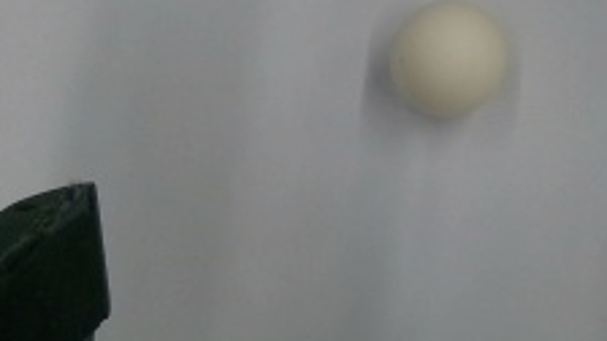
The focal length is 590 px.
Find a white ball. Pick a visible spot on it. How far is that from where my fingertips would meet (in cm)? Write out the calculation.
Where the fingertips would meet: pixel (388, 204), depth ≈ 11.4 cm
White ball: pixel (448, 50), depth ≈ 19.1 cm
Forward = object depth - fingertip depth = 19.1 - 11.4 = 7.7 cm
Right of the fingertips ≈ 2.6 cm
Down from the fingertips ≈ -4.5 cm
Distance = √(forward² + right² + down²) = √(7.7² + 2.6² + (-4.5)²) = 9.3 cm
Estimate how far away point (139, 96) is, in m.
0.246
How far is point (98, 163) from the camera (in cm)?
24.5
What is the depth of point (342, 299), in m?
0.224
